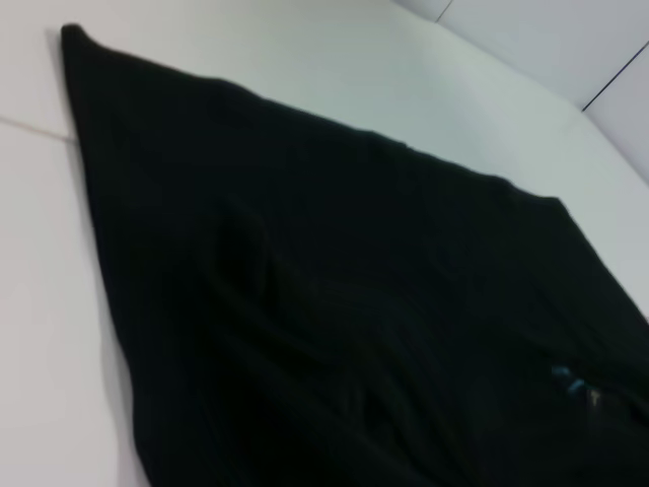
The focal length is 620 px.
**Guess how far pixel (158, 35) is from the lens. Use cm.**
The camera is 42.4 centimeters from pixel (158, 35).

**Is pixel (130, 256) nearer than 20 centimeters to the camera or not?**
No.

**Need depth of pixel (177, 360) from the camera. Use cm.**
It's 24.3 centimeters away.

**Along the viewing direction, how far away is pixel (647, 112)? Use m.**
That's 1.035 meters.

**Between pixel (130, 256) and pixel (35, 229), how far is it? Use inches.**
That's roughly 1.5 inches.

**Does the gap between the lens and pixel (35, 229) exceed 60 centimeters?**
No.

